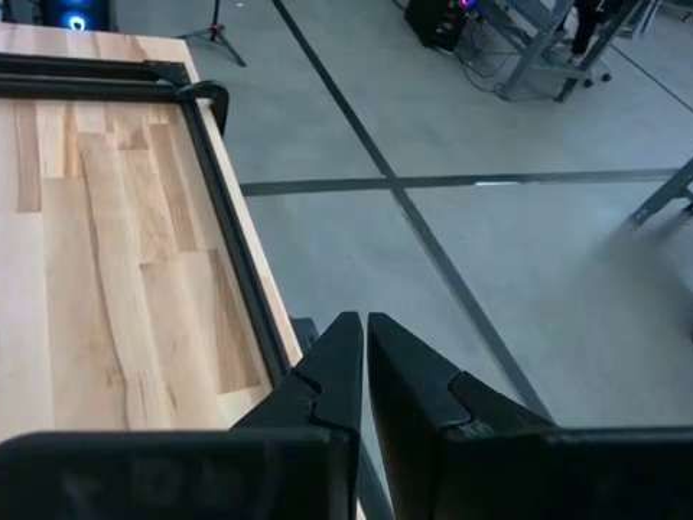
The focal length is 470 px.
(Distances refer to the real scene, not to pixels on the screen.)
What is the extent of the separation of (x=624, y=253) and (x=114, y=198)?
253.6 centimetres

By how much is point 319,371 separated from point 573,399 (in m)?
1.90

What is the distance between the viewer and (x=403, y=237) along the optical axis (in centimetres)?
197.7

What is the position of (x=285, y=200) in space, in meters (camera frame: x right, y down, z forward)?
(-0.250, -0.242, 1.897)

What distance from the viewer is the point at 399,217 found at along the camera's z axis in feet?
6.72

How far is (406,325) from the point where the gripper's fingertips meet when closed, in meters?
1.60

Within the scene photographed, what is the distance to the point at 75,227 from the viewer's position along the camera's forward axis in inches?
19.53

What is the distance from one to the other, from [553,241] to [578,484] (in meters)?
2.47

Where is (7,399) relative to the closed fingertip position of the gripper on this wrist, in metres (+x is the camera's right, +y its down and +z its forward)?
(-0.285, 0.097, 0.264)

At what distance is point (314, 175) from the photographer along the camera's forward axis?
2.05 m

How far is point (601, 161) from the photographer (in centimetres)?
302.5

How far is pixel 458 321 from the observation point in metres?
1.78

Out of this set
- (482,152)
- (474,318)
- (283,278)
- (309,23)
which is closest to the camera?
(283,278)

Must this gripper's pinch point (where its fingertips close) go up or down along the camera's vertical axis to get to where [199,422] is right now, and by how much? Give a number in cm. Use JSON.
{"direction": "down", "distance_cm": 12.7}

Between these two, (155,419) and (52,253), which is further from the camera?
(52,253)

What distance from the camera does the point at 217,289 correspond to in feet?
1.66

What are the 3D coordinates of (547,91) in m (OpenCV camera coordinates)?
(1.484, -1.241, 3.495)

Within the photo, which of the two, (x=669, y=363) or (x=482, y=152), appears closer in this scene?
(x=669, y=363)

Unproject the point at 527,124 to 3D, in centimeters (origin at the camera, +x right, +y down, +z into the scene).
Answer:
(116.1, -86.7, 304.3)

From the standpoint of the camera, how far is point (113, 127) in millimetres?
611

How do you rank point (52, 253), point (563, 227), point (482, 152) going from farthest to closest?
point (482, 152)
point (563, 227)
point (52, 253)

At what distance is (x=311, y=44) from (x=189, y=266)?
2.67 meters

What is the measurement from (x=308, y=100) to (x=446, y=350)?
1474 mm

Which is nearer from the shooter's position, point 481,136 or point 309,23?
point 481,136

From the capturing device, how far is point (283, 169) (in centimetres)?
201.6

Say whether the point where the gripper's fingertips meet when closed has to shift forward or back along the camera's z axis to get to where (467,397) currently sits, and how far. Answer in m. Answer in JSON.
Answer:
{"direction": "back", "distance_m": 0.042}

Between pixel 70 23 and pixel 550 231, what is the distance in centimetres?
227.3
